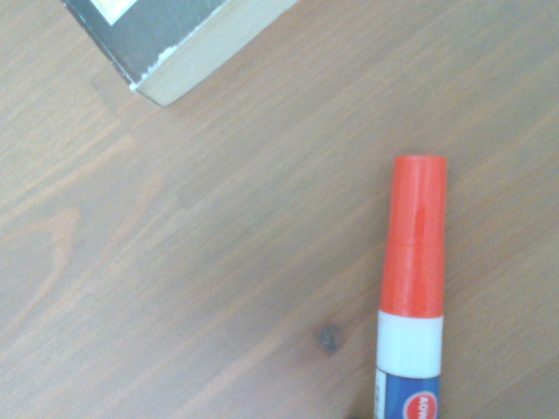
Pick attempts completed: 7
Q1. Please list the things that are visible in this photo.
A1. Red-capped tube, dark book-like object, wooden surface

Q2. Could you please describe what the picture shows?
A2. The picture shows a wooden surface with a red, white and blue tube on the right and the corner of a dark, book-like object at the upper left.

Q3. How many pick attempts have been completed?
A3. Seven pick attempts have been completed.

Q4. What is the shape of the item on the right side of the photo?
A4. It is long and roughly cylindrical, narrowing slightly towards its top end.

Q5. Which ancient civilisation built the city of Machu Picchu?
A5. Machu Picchu was built by the Inca civilisation.

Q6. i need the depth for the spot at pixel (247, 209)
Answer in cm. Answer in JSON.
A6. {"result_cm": 14.4}

